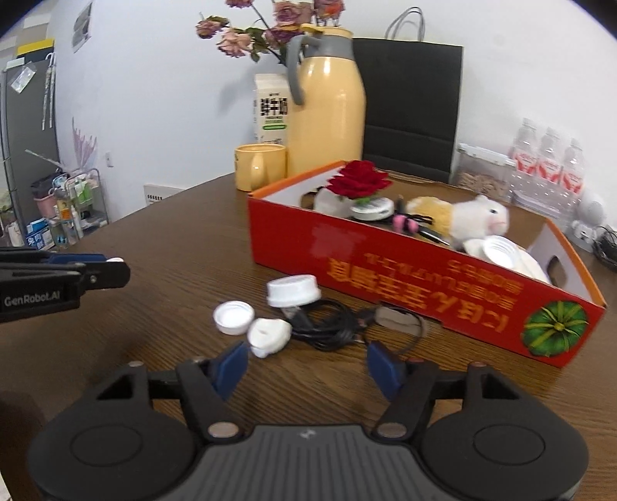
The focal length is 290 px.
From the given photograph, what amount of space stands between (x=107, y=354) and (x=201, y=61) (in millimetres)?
955

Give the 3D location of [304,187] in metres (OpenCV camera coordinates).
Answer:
(-0.006, -0.105, 0.320)

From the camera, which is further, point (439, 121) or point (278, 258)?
point (439, 121)

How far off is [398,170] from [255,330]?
0.468 m

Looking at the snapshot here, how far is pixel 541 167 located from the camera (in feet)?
1.356

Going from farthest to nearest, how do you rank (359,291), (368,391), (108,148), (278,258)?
(108,148) → (278,258) → (359,291) → (368,391)

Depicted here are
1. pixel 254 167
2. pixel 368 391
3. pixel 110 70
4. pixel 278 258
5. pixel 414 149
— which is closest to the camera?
pixel 368 391

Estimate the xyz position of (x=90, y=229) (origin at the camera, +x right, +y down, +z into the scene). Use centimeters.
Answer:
(-133.7, -29.3, 136.1)

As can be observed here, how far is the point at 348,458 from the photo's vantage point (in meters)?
0.047

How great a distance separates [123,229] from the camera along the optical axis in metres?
0.357

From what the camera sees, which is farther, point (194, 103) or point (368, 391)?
point (194, 103)

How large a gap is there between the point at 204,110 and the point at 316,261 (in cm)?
85.2

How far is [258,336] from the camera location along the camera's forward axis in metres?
0.187

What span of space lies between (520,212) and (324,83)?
35.3cm

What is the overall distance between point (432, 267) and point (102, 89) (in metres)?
1.717

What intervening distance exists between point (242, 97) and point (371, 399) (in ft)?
2.800

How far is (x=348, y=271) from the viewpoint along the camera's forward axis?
0.757ft

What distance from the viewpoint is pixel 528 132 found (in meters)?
0.410

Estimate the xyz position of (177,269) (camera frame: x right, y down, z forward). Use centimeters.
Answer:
(-13.6, -0.9, 27.5)

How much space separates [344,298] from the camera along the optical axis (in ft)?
0.787

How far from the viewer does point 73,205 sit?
1.164 metres

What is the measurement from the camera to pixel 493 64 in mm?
386

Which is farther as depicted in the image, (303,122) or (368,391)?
(303,122)
